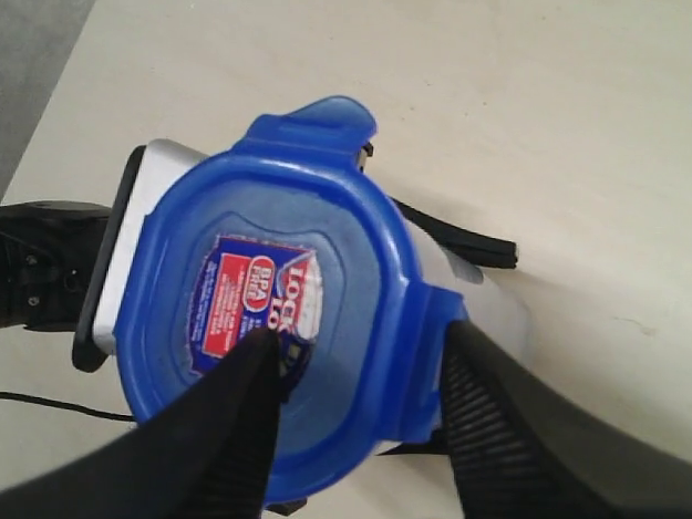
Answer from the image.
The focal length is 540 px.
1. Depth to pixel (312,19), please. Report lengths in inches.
approximately 14.1 in
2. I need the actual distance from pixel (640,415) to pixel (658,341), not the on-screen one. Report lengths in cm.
approximately 3.1 cm
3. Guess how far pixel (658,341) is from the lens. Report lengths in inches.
approximately 9.1 in
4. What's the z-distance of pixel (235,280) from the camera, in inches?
approximately 5.0 in
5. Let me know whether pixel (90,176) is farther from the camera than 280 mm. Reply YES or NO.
YES
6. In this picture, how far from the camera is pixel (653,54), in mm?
approximately 248 mm
